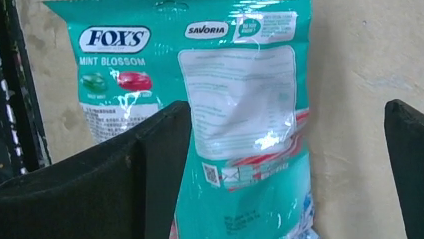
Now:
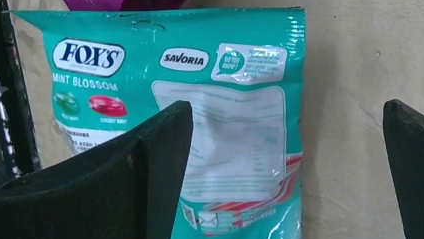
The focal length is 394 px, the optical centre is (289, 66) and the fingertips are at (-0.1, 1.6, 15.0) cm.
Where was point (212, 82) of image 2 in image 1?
[233, 46]
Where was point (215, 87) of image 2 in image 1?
[236, 50]
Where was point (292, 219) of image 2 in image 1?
[303, 171]
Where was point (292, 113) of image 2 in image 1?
[301, 70]
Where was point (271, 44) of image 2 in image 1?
[282, 9]
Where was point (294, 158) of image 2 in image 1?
[302, 113]
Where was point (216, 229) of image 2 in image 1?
[238, 183]
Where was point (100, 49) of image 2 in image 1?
[125, 32]
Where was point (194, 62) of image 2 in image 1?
[216, 31]
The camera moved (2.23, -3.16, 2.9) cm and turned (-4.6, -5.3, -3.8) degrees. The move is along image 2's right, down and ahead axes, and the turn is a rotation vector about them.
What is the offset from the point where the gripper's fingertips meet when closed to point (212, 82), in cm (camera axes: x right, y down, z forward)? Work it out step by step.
In image 1: (233, 46)
Lens distortion: small
Without the rotation = (233, 46) rotated by (4.6, 5.3, 3.8) degrees = (272, 12)
Disparity in y = 12 − 82 = -70 px
Pixels from centre = 12 − 66 = -54 px
Depth = (focal length × move down − pixels from centre × move ahead) / disparity = (394 × (-3.16) − (-54) × 2.9) / (-70) = (-1245.04 − (-156.6)) / (-70) = -1088.44 / (-70) = 15.5 cm
Right of the camera = (x − centre x) × depth / focal length = (212 − 289) × 15.5 / 394 = -3.0 cm
Down from the camera = (y − centre y) × depth / focal length = (82 − 66) × 15.5 / 394 = 0.6 cm
From the fingertips = (right, down, depth) − fingertips = (-3.0, 0.6, 15.5) − (-0.1, 1.6, 15.0) = (-2.9, -1.0, 0.5) cm
Is that point where the fingertips would close? maybe
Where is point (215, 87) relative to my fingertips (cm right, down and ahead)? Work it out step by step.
In image 1: (236, 50)
Lens distortion: small
Without the rotation = (236, 50) rotated by (4.6, 5.3, 3.8) degrees = (275, 16)
Disparity in y = 16 − 87 = -71 px
Pixels from centre = 16 − 66 = -50 px
Depth = (focal length × move down − pixels from centre × move ahead) / disparity = (394 × (-3.16) − (-50) × 2.9) / (-71) = (-1245.04 − (-145)) / (-71) = -1100.04 / (-71) = 15.5 cm
Right of the camera = (x − centre x) × depth / focal length = (215 − 289) × 15.5 / 394 = -2.9 cm
Down from the camera = (y − centre y) × depth / focal length = (87 − 66) × 15.5 / 394 = 0.8 cm
From the fingertips = (right, down, depth) − fingertips = (-2.9, 0.8, 15.5) − (-0.1, 1.6, 15.0) = (-2.8, -0.8, 0.5) cm
Is that point where the fingertips would close? maybe
